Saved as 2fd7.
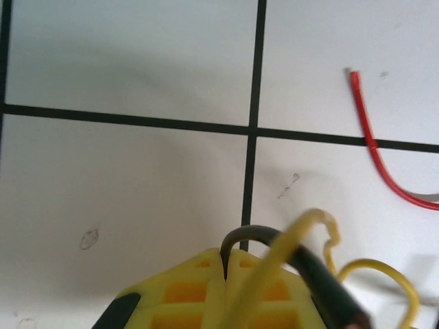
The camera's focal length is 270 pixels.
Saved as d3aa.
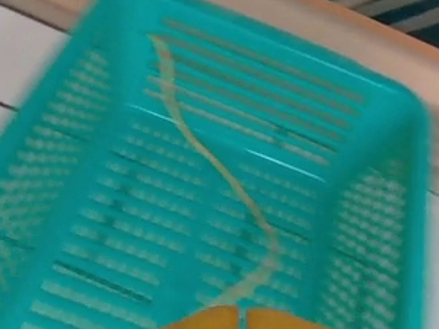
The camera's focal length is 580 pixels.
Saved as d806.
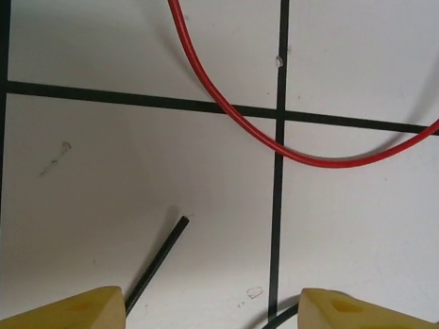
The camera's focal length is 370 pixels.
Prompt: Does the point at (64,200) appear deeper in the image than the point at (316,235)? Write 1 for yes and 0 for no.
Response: 0

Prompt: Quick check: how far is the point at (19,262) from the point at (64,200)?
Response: 24mm.

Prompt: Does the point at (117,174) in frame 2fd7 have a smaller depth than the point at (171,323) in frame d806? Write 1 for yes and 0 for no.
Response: 1

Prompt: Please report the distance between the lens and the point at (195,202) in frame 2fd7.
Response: 112mm.

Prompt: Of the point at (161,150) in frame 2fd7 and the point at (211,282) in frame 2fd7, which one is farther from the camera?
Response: The point at (161,150) in frame 2fd7.

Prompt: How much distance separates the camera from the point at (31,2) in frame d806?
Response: 117mm.

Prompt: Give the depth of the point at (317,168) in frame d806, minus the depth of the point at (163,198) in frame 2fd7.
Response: 45mm.

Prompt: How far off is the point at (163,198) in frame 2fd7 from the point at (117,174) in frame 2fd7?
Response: 21mm.

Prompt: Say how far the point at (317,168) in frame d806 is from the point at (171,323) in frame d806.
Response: 84mm.

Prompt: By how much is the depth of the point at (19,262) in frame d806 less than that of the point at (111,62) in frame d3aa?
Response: 322mm.

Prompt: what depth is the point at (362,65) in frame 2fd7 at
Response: 119mm.

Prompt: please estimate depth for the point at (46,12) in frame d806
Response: 119mm.

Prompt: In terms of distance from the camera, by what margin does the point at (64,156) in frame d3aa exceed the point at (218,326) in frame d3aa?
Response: 313mm.

